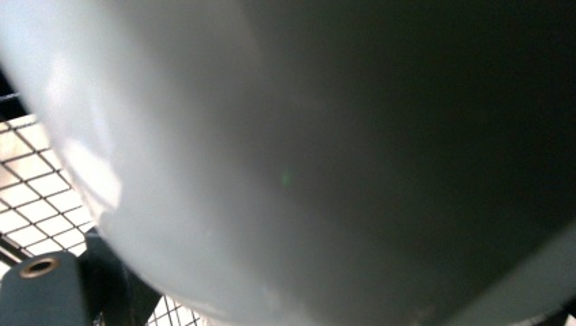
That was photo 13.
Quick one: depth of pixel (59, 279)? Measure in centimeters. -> 6.0 cm
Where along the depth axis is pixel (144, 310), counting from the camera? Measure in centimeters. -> 7.3 cm
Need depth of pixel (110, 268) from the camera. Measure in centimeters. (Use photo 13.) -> 6.8 cm
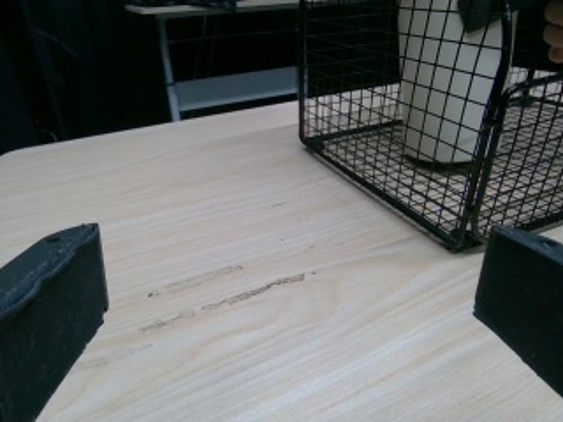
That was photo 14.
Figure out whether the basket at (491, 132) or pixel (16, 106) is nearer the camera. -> the basket at (491, 132)
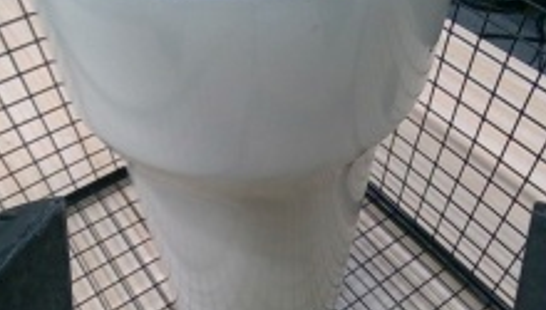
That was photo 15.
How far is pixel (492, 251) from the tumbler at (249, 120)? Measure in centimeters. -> 21.9 cm
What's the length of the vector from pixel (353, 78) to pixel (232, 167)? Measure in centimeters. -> 3.1 cm
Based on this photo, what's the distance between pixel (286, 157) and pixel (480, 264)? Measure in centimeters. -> 19.8 cm
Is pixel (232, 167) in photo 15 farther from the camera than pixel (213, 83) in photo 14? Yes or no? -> no
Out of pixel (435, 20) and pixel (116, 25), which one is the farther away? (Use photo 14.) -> pixel (116, 25)
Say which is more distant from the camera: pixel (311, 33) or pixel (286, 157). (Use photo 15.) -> pixel (286, 157)
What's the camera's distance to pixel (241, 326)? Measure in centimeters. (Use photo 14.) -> 20.1 cm
